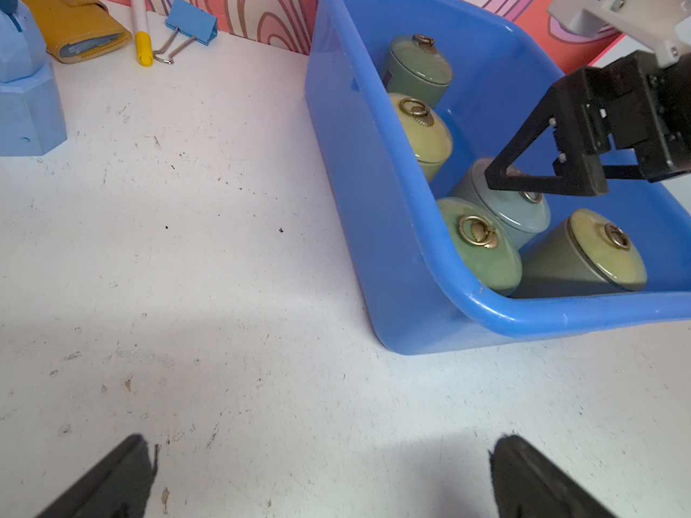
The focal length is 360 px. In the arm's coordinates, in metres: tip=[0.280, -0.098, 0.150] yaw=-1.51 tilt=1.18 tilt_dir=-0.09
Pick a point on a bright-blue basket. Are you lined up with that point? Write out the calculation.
Bright-blue basket: pixel (432, 305)
Spot straight below the gripper: (235, 512)
Error right in the image ~ 0.088 m
Error up in the image ~ 0.091 m
Image right, in the arm's axes = (cos(yaw), sin(yaw)) = (cos(-1.51), sin(-1.51)) = (0.061, -0.998)
Image up, in the arm's axes = (-sin(yaw), cos(yaw)) = (0.998, 0.061)
Move = error right * image right + error up * image up = 0.088 * (0.061, -0.998) + 0.091 * (0.998, 0.061) = (0.096, -0.082) m
Target = tip + move = (0.280, -0.098) + (0.096, -0.082) = (0.376, -0.180) m
Distance to move = sqrt(0.096**2 + (-0.082)**2) = 0.126 m
Lined up (within 0.02 m)? 0.126 >= 0.02, so no
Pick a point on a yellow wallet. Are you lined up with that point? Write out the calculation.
Yellow wallet: pixel (80, 32)
Spot straight below the gripper: (235, 512)
Error right in the image ~ -0.200 m
Error up in the image ~ 0.337 m
Image right, in the arm's axes = (cos(yaw), sin(yaw)) = (cos(-1.51), sin(-1.51)) = (0.061, -0.998)
Image up, in the arm's axes = (-sin(yaw), cos(yaw)) = (0.998, 0.061)
Move = error right * image right + error up * image up = -0.200 * (0.061, -0.998) + 0.337 * (0.998, 0.061) = (0.324, 0.220) m
Target = tip + move = (0.280, -0.098) + (0.324, 0.220) = (0.604, 0.122) m
Distance to move = sqrt(0.324**2 + 0.220**2) = 0.392 m
Lined up (within 0.02 m)? 0.392 >= 0.02, so no
